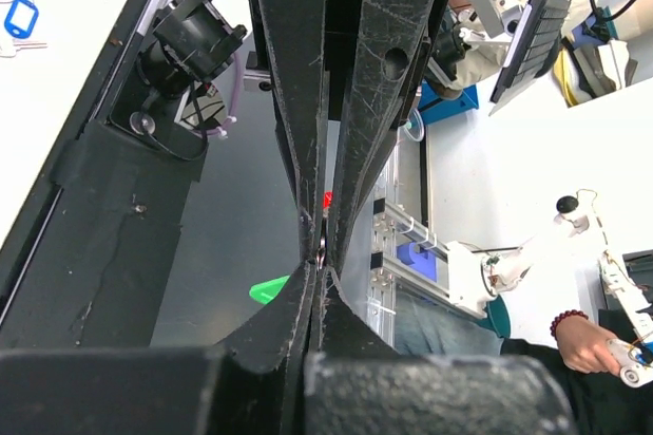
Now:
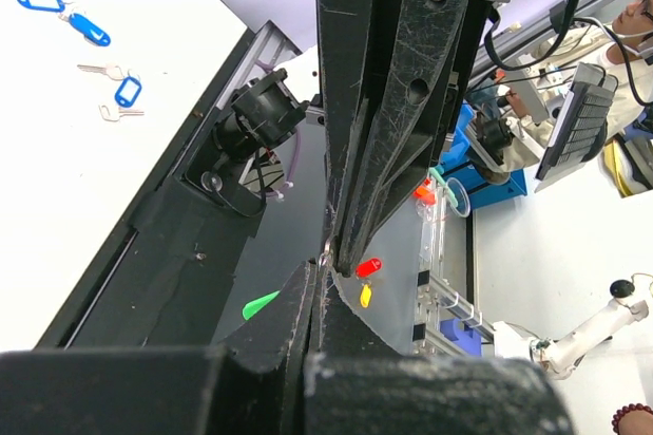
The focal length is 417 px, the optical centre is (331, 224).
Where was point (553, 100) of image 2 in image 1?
[509, 12]
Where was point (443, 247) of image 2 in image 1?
[398, 170]
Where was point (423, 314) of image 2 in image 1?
[380, 241]
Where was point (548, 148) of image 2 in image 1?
[503, 68]
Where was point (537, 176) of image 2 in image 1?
[492, 99]
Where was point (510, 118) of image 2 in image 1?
[463, 30]
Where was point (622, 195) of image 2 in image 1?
[569, 105]
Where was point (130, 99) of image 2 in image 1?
[25, 28]
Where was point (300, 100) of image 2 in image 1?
[233, 25]
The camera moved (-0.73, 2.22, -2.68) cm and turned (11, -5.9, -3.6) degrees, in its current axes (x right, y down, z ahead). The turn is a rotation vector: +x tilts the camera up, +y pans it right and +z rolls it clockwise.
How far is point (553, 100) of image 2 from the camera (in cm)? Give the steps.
In image 1: (509, 12)
Lens distortion: small
With the camera's turn undone = (509, 12) rotated by (-11, 5.9, 3.6) degrees = (557, 109)
Shift in y = 109 − 100 = 9 px, too small to triangulate
Depth ≈ 76.3 cm
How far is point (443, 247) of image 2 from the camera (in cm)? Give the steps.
In image 1: (398, 170)
Lens distortion: small
With the camera's turn undone = (398, 170) rotated by (-11, 5.9, 3.6) degrees = (443, 256)
Shift in y = 256 − 247 = 9 px, too small to triangulate
Depth ≈ 95.5 cm
